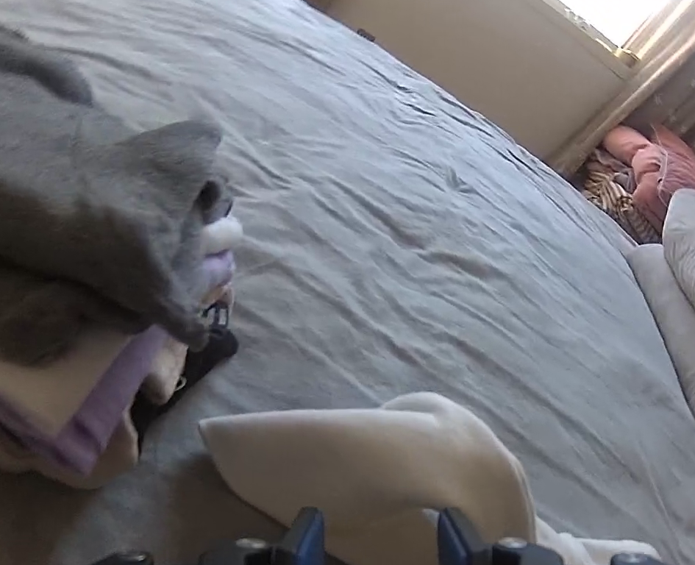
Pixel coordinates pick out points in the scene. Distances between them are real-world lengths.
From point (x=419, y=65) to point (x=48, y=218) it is two thousand three hundred seventy-six millimetres.
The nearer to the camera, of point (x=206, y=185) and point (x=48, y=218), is point (x=48, y=218).
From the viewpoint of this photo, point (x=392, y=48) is two thousand two hundred sixty-six millimetres away.
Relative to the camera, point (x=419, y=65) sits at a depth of two thousand two hundred seventy-three millimetres.
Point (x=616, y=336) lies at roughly six hundred seventy-four millimetres from the camera.
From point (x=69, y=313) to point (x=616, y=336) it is six hundred ninety-eight millimetres.
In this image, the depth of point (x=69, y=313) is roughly one hundred twenty-eight millimetres.
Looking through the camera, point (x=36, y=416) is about one hundred twenty-three millimetres away.
